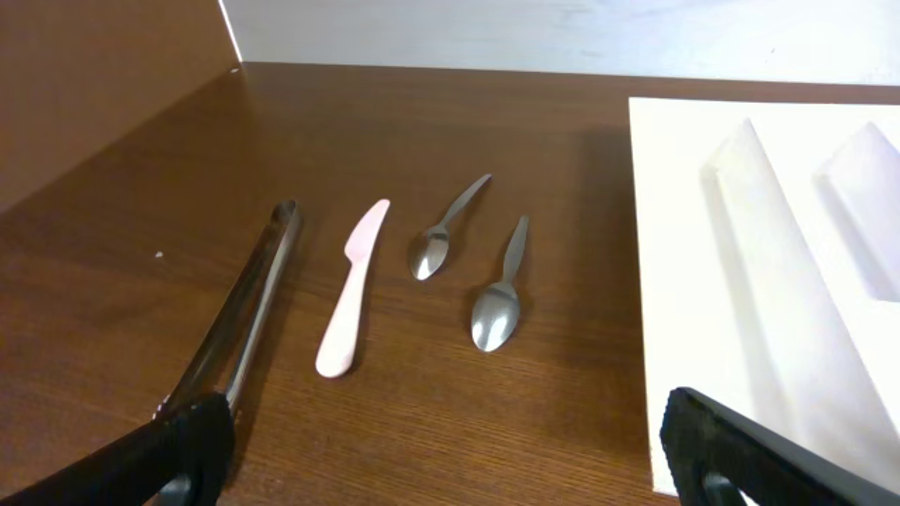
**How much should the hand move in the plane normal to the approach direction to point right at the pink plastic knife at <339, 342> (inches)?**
Left by 2.6 in / down by 3.8 in.

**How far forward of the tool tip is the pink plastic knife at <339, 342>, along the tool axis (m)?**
Approximately 0.154 m.

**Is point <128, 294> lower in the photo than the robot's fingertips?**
No.

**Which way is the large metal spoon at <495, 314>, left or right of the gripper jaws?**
Right.

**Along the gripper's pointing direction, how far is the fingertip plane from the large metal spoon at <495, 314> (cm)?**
Approximately 15.9 cm.

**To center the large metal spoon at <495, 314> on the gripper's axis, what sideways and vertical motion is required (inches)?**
Right by 1.1 in / down by 3.2 in.

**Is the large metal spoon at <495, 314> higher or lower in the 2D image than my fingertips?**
Higher.

